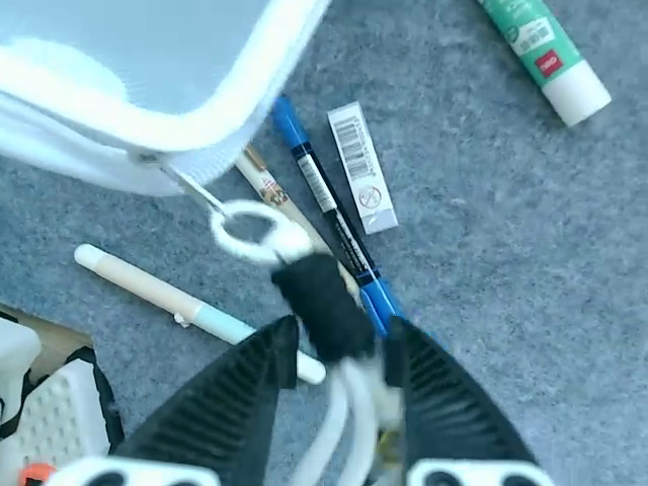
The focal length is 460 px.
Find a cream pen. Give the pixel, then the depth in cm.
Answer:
(181, 300), 23.0 cm

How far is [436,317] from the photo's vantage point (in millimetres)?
226

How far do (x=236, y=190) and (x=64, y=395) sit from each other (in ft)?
0.43

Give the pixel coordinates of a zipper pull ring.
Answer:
[248,222]

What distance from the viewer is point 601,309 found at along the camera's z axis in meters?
0.22

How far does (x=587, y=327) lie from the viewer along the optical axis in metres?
0.22

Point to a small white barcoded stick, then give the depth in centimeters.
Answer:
[362, 167], 20.7 centimeters

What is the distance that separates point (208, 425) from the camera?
0.09 m

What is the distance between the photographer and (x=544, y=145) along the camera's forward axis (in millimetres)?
213

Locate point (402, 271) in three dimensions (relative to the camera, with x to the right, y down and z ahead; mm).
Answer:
(33, 14, 225)

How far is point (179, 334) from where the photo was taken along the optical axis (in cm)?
24.0

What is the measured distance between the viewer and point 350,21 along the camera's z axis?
21.6 cm

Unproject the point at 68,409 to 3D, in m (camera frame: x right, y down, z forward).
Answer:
(-0.133, 0.082, 0.227)

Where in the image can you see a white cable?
[344, 405]

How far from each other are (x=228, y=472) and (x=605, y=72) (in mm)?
223

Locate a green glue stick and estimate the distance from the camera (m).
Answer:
(541, 46), 0.195 m

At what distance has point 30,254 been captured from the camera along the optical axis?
24.4 cm

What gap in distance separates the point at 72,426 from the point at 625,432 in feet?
0.89

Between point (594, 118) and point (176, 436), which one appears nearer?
point (176, 436)

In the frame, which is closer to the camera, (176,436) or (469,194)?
(176,436)

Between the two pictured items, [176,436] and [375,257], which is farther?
[375,257]

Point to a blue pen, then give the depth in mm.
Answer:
(324, 212), 218 mm

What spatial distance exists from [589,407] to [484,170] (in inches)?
4.98
